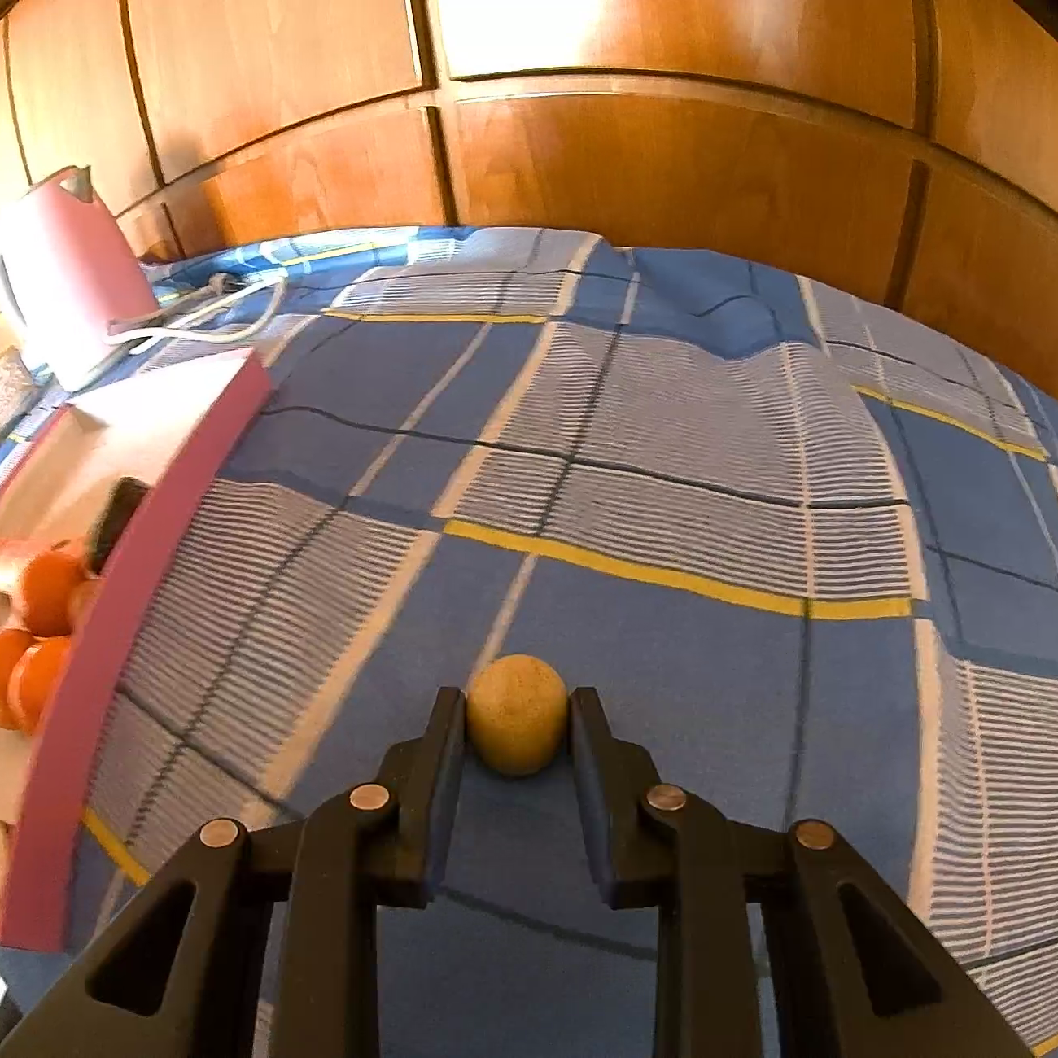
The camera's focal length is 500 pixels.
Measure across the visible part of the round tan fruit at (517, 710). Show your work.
True size: about 3.1 cm
Opposite edges: (517, 654), (517, 778)
Size in pixels = 778 - 654 = 124 px
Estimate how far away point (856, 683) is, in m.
0.121
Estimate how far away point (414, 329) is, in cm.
28.0
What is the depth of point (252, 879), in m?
0.062
